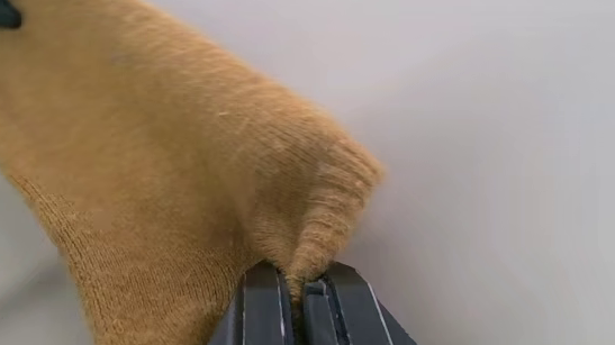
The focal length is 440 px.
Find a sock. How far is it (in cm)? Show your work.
Pixel: (171, 170)
Opposite edges: (46, 230), (285, 89)
Size in the image = √((285 - 46)² + (230 - 89)²) = 277 px
Actual size ≈ 6.3 cm
Distance from the camera = focal length × actual size / size in the image = 440 × 6.3 / 277 = 10.0 cm
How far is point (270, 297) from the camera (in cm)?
7.5
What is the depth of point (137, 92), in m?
0.116
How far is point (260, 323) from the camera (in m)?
0.068
